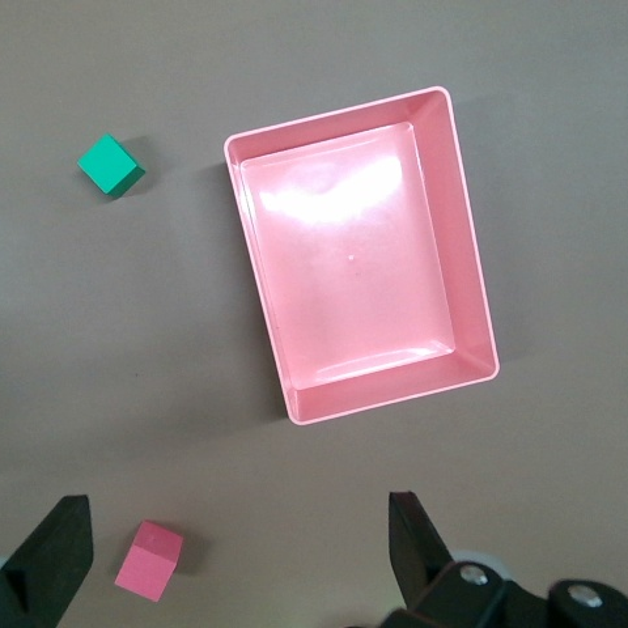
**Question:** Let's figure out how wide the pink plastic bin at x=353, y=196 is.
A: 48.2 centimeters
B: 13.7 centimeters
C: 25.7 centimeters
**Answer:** C

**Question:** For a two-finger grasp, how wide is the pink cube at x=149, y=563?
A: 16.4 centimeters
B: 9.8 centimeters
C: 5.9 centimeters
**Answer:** C

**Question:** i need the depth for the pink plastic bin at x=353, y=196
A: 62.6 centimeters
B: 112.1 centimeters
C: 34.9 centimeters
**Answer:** A

